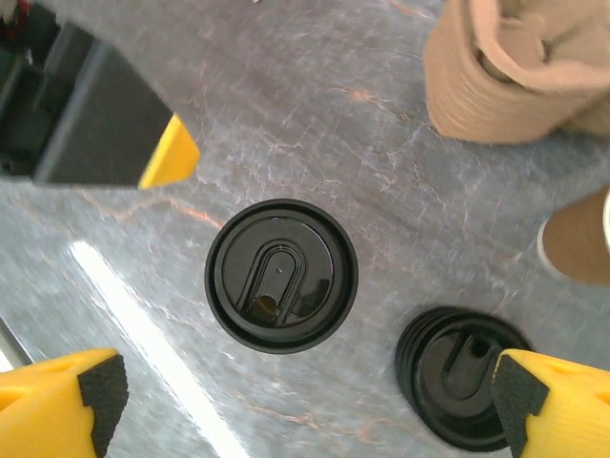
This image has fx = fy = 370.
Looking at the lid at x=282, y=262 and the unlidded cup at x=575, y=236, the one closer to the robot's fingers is the lid.
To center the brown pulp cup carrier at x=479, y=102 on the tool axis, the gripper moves 4.3 inches to the right and 1.6 inches up.
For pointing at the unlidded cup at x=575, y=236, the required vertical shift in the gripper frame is down.
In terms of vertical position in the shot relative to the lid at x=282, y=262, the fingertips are further down.
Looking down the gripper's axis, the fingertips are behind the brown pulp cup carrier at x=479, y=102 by 7.1 inches.
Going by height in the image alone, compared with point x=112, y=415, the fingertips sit higher.
